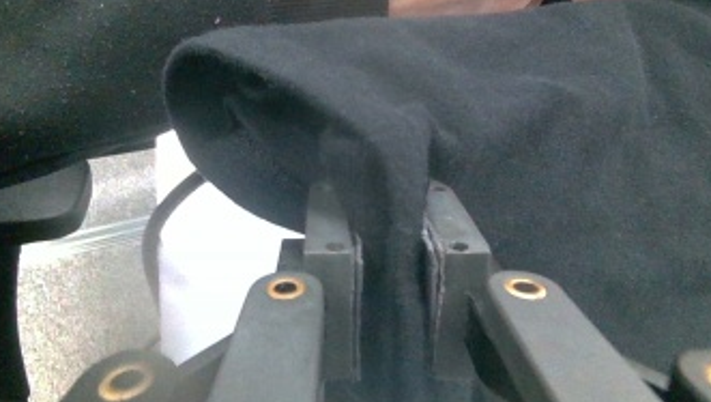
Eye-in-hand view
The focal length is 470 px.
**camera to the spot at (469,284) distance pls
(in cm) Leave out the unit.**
8.0

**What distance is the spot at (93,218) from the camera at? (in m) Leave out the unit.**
1.341

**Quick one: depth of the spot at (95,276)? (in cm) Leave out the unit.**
117.7

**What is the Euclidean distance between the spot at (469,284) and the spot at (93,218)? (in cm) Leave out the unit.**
149.1

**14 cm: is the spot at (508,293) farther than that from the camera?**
No

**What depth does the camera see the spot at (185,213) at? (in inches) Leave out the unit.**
13.6

